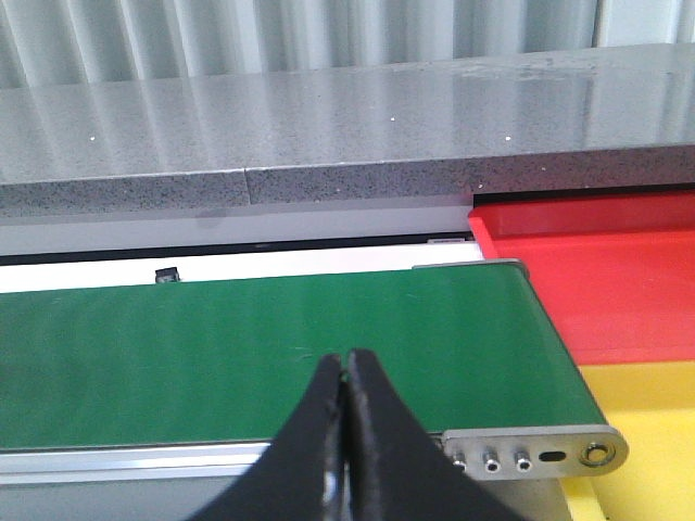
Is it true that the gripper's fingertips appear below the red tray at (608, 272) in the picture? yes
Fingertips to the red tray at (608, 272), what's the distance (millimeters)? 427
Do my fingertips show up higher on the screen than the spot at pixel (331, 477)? yes
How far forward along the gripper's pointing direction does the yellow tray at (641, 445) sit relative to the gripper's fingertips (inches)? 6.0
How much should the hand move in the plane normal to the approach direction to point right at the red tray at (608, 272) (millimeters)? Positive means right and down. (+228, +117)
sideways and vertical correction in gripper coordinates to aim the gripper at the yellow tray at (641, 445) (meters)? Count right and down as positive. (+0.166, +0.144)
